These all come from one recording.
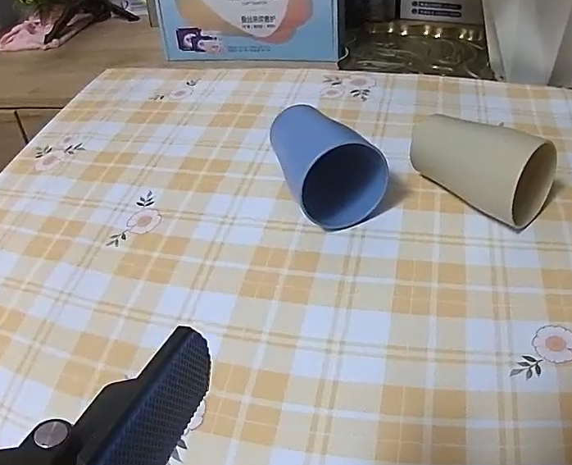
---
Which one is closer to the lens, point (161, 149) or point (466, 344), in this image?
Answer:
point (466, 344)
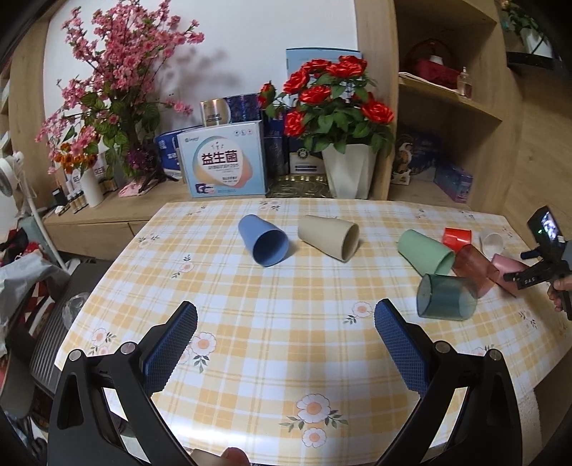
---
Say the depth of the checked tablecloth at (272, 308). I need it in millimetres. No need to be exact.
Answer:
320 millimetres
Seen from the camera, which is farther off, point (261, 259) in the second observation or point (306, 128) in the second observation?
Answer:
point (306, 128) in the second observation
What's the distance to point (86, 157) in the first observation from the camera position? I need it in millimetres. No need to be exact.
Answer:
497 millimetres
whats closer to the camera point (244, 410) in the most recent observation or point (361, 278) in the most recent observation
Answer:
point (244, 410) in the most recent observation
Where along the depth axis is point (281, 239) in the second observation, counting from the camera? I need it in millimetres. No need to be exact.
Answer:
404 millimetres
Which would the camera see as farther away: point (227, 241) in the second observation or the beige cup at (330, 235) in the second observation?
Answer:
point (227, 241) in the second observation
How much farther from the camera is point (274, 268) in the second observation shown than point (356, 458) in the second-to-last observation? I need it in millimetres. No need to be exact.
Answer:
139 millimetres
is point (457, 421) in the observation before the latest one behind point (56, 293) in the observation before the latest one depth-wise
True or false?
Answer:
false
